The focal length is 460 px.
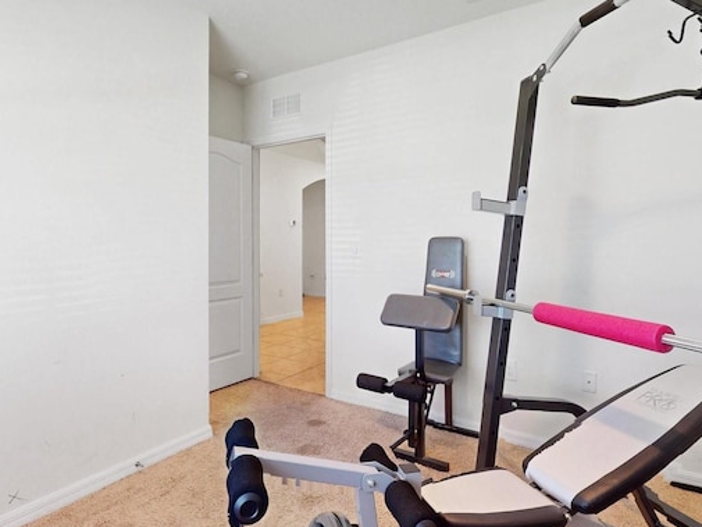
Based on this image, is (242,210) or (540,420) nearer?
(540,420)

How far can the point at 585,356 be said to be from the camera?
2.61 metres

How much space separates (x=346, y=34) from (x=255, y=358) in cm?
270

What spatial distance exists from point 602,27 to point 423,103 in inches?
40.8

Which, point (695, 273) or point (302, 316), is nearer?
point (695, 273)

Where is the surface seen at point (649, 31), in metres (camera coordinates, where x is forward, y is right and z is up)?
(2.38, 1.50, 1.18)

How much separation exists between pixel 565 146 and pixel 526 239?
557mm

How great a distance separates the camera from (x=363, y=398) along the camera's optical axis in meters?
3.38

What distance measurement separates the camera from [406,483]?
3.39ft

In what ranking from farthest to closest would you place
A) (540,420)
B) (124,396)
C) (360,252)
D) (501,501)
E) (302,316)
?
(302,316)
(360,252)
(540,420)
(124,396)
(501,501)

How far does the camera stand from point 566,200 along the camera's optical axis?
2622 mm

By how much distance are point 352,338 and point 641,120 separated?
2.20 metres

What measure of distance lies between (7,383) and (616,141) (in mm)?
3121

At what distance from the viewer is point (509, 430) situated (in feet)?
9.35

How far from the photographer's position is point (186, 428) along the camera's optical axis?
104 inches

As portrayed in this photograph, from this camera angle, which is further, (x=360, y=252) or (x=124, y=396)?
(x=360, y=252)

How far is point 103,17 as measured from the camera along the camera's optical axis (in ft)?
6.93

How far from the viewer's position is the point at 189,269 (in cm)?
262

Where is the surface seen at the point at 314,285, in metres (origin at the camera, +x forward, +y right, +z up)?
(9.96, -0.81, -0.48)

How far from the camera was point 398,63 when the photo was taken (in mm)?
3111

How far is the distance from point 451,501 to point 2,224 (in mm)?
1948

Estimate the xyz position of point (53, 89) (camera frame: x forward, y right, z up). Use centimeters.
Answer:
(191, -133, 78)

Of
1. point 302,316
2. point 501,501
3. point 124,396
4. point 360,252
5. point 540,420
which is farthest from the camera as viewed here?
point 302,316
